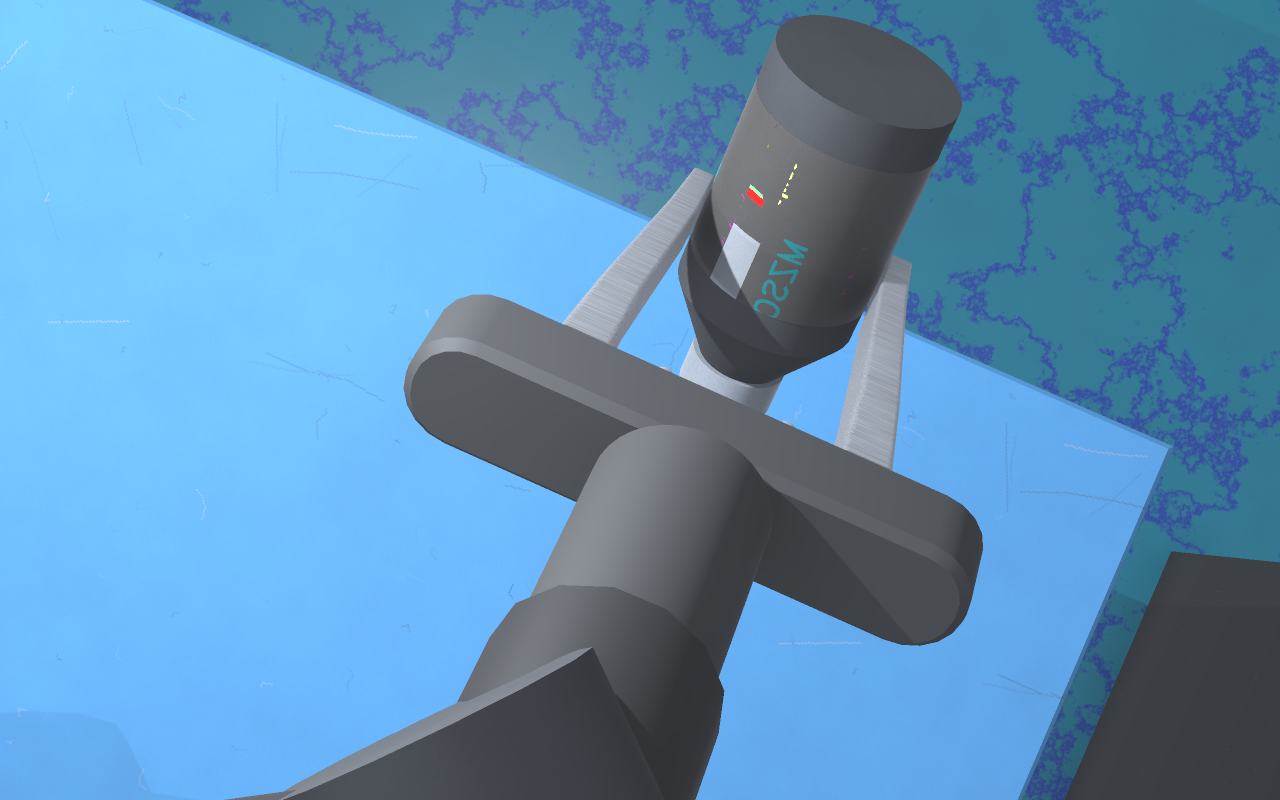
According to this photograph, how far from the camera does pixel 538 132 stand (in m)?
1.73

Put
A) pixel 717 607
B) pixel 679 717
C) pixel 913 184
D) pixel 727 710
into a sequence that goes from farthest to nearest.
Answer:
pixel 727 710 → pixel 913 184 → pixel 717 607 → pixel 679 717

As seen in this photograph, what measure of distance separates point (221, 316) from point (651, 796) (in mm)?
561

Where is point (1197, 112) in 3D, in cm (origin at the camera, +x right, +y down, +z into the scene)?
(40.3, -20.8, 173.1)

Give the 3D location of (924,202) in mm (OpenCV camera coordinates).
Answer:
(205, -142, 1728)

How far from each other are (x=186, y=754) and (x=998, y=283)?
896 millimetres

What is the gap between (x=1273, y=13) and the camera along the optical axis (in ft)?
5.69

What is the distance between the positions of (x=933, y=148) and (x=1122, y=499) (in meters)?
0.35

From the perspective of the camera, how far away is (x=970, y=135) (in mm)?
1730

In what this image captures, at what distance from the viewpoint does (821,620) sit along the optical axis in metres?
0.98

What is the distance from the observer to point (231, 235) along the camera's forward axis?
3.248ft

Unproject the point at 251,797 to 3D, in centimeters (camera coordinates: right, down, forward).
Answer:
(-7.5, 7.7, 46.4)

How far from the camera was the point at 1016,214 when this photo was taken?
1728mm

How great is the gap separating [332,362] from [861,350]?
367 millimetres

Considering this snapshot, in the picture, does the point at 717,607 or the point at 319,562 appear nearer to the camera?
the point at 717,607

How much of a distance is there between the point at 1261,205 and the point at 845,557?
1.22 m

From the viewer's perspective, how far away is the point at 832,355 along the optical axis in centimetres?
98.8

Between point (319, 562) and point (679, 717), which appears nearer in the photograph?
point (679, 717)

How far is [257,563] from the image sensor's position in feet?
3.23

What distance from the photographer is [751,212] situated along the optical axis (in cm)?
68.2

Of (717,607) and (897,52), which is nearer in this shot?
(717,607)

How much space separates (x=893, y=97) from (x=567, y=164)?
1.07 meters

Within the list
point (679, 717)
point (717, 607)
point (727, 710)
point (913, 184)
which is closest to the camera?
point (679, 717)
